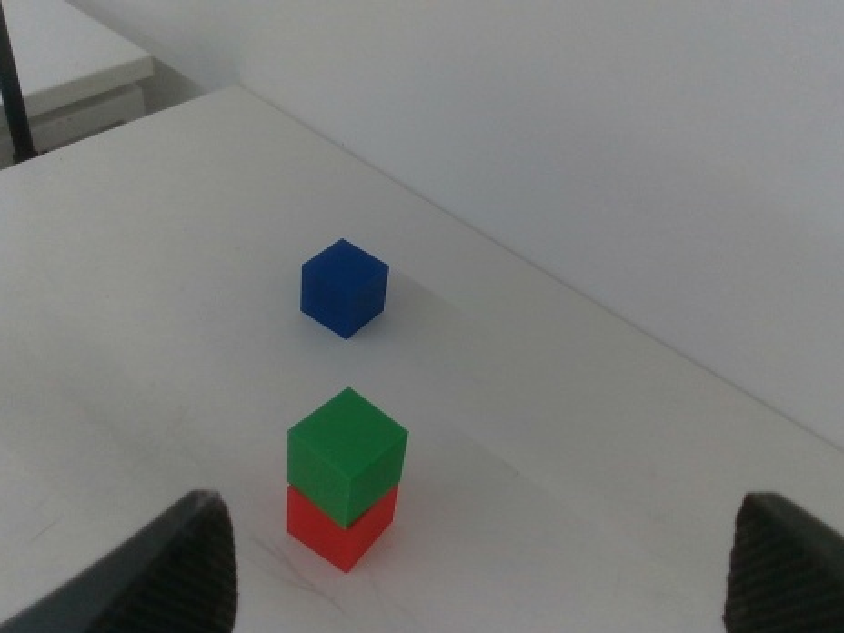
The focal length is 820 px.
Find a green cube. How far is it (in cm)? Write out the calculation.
Location: (348, 442)
Edges: (309, 497), (381, 413)
Size in pixels = sqrt((381 - 309)^2 + (497 - 413)^2) = 111 px
True size: about 6.6 cm
Depth = focal length * true size / size in pixels = 820 * 6.6 / 111 = 48.8 cm
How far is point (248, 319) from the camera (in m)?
0.663
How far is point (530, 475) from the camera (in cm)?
59.9
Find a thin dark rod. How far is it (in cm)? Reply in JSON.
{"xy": [20, 128], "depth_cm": 78.2}
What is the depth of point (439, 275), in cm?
73.4
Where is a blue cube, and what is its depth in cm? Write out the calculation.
Location: (344, 273)
Edges: (306, 264), (381, 311)
Size in pixels = sqrt((381 - 306)^2 + (311 - 264)^2) = 89 px
True size: about 7.4 cm
Depth = focal length * true size / size in pixels = 820 * 7.4 / 89 = 68.2 cm
